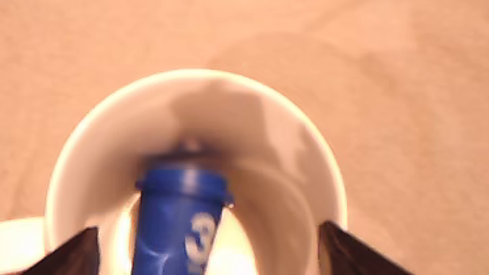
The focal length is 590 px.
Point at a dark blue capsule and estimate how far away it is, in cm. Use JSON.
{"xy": [175, 234], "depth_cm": 18.4}
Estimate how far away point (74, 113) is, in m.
0.250
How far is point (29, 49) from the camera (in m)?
0.262
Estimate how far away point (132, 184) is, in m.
0.210
